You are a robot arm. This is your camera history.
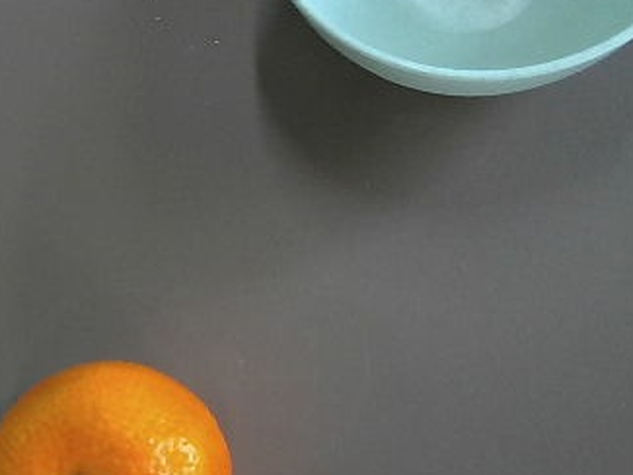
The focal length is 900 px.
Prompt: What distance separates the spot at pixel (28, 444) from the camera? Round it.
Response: 24 cm

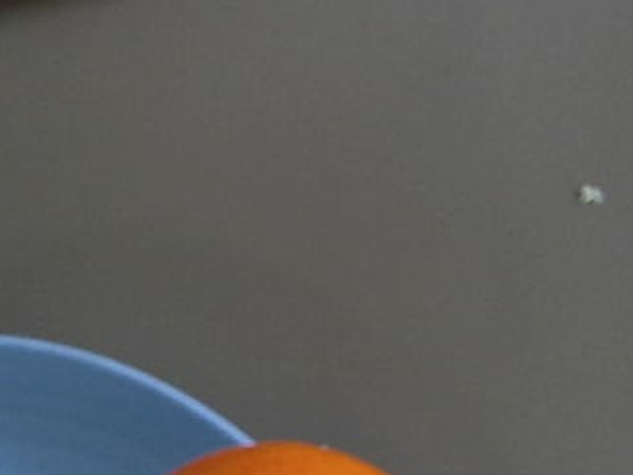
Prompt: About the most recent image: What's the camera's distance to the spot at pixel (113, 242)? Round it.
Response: 25 cm

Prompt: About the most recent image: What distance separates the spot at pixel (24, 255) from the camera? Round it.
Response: 25 cm

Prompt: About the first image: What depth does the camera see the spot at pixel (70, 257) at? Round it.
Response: 31 cm

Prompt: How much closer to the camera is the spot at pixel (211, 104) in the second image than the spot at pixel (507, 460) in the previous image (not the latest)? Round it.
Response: 4 cm

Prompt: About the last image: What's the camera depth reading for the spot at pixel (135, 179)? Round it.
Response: 25 cm

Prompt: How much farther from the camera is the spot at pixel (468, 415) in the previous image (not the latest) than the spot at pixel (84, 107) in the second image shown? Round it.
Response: 4 cm

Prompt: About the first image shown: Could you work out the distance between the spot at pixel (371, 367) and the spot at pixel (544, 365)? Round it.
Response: 5 cm

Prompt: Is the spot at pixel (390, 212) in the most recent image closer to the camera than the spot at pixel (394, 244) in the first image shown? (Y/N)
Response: Y

